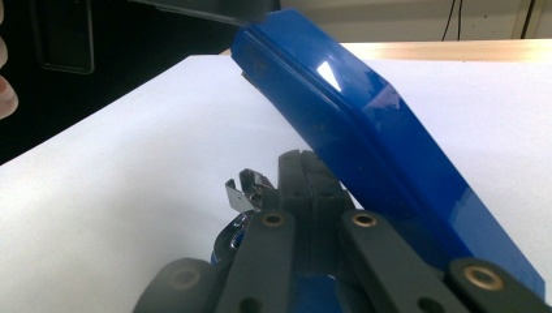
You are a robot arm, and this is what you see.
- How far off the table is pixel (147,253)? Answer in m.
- ~0.000 meters.
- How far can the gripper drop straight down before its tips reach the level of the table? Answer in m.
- ~0.049 meters.
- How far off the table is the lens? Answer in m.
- ~0.124 meters.
